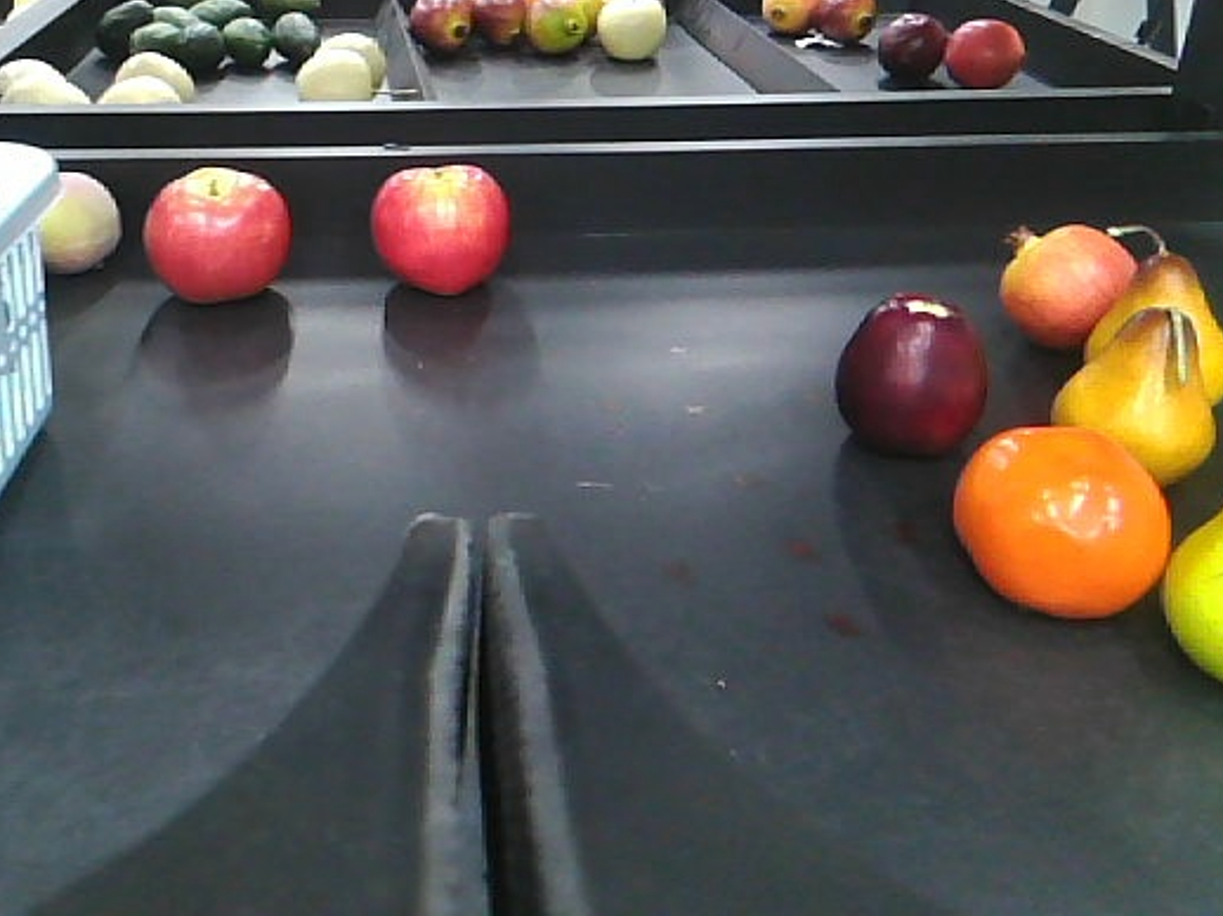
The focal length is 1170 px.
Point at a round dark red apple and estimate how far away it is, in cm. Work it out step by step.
Pixel: (910, 383)
Opposite edges: (901, 454), (923, 295)
Apparent size = √((923 − 901)² + (454 − 295)²) = 161 px
True size ≈ 8.6 cm
Distance from the camera = focal length × true size / apparent size = 1170 × 8.6 / 161 = 62.5 cm
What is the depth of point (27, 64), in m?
1.112
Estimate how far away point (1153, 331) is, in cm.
58.7
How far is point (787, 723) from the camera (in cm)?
46.4
